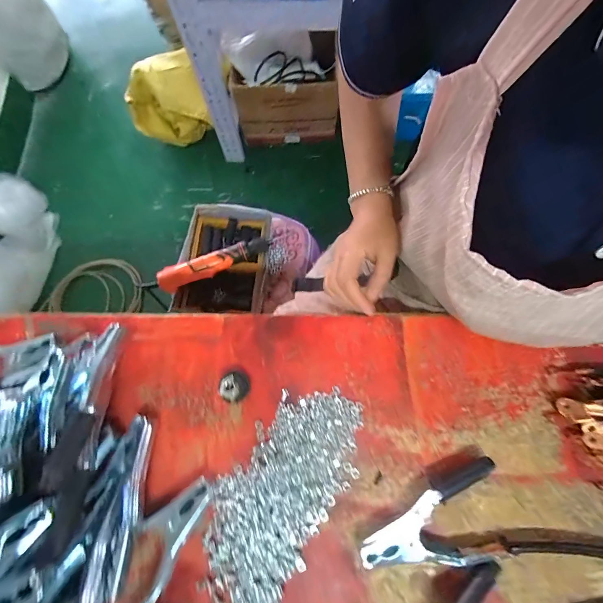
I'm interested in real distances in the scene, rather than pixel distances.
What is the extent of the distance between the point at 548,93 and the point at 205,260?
1.817ft

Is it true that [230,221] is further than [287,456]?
Yes

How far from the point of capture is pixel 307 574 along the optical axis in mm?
283

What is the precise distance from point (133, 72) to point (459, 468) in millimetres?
1665

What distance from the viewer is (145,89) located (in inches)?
50.16

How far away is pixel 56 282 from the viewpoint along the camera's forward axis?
1.192 meters

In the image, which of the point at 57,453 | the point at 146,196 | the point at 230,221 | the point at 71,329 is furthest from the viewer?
the point at 146,196

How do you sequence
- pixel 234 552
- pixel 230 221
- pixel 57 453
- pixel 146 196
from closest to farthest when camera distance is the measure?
pixel 57 453 → pixel 234 552 → pixel 230 221 → pixel 146 196

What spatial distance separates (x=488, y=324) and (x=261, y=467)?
0.246 meters

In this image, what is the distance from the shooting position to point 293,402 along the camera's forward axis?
32.1 centimetres

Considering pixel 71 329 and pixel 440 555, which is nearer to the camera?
pixel 440 555

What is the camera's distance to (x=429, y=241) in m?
0.283

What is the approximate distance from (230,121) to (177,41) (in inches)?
21.18

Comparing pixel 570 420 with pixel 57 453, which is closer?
pixel 57 453

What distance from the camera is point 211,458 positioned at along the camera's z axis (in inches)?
12.17

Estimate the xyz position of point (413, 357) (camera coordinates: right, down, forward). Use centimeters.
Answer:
(12.3, 6.1, 33.9)

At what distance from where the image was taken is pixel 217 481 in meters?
0.304

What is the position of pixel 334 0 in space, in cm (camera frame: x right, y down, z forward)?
(8.8, -80.1, 81.9)

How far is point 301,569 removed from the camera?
0.925 ft

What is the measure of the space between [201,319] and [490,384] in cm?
32.3

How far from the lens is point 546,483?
0.997 feet

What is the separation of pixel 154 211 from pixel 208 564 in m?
1.320

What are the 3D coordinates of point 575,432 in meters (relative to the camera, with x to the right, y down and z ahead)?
(0.272, 0.130, 0.306)
